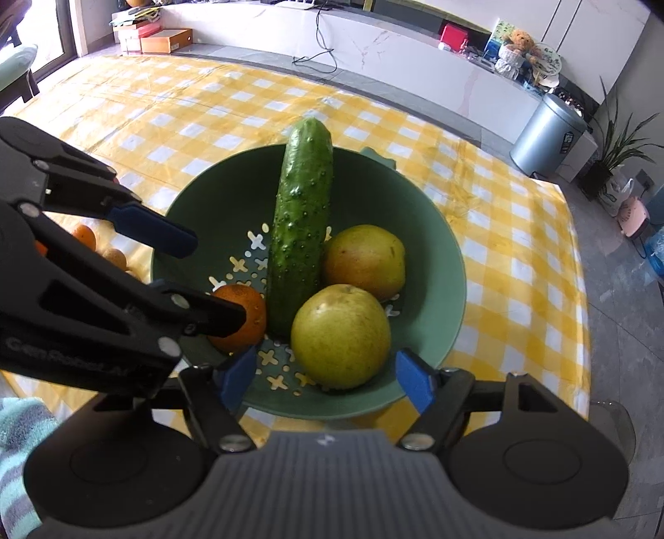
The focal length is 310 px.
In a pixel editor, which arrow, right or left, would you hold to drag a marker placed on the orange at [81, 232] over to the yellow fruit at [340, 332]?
right
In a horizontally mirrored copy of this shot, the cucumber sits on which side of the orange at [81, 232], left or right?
left
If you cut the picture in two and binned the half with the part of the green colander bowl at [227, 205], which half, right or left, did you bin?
left
